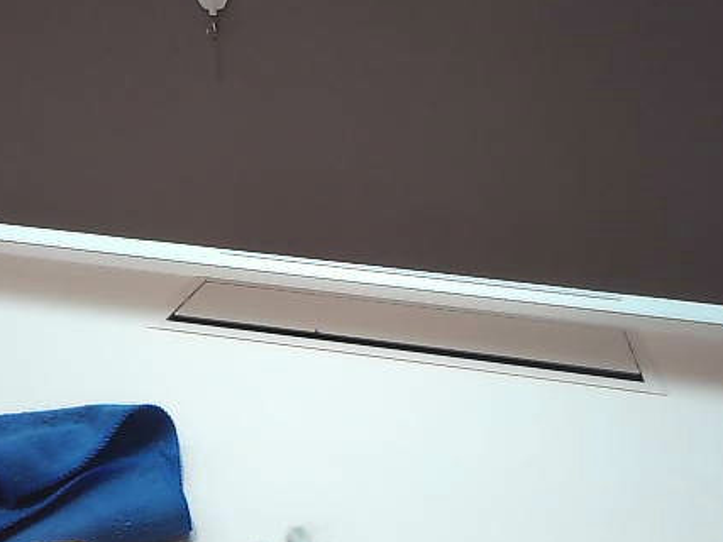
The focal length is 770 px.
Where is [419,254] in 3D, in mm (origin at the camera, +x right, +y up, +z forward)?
(53, 15, 704)

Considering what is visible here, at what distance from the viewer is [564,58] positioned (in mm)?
624

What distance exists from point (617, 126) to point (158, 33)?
0.398 metres

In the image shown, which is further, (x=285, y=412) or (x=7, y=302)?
(x=7, y=302)

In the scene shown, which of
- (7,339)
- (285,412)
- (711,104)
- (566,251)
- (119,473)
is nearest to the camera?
(119,473)

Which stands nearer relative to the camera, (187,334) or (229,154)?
(187,334)

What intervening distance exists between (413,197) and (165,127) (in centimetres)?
23.5

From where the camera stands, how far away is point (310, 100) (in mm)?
667

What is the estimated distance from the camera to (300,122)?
676 millimetres

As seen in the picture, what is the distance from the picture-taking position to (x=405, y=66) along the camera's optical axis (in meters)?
0.645

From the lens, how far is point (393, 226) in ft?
2.288

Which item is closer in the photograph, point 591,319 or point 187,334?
point 187,334

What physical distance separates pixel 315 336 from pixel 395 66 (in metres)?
0.235

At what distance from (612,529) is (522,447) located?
0.080 m

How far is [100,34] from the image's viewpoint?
675 mm

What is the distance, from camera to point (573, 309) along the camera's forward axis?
27.74 inches

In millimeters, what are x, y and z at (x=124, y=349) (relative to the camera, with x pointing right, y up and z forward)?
(-176, -58, 570)

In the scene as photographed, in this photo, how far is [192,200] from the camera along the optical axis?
71.8cm

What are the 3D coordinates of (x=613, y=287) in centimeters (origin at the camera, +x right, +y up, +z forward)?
(22.4, -1.4, 68.8)

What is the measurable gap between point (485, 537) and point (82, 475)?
0.694 ft

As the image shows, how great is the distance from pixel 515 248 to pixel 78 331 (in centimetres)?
37.4

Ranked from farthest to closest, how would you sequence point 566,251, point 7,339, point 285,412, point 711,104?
1. point 566,251
2. point 711,104
3. point 7,339
4. point 285,412

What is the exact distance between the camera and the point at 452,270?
705mm
